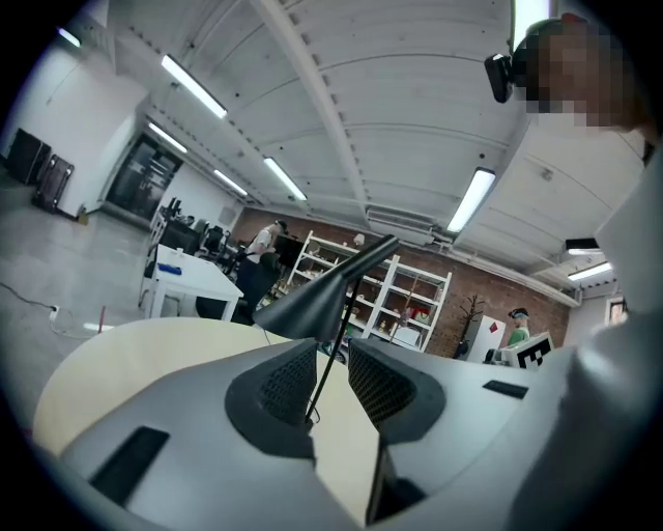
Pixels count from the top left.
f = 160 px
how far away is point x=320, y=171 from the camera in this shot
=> 271.2 centimeters
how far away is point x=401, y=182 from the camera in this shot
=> 212.6 centimeters
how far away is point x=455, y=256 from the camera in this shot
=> 266.2 centimeters
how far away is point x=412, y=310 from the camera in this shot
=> 249.8 centimeters
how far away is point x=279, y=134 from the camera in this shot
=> 203.7 centimeters
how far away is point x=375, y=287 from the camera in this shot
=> 306.8 centimeters
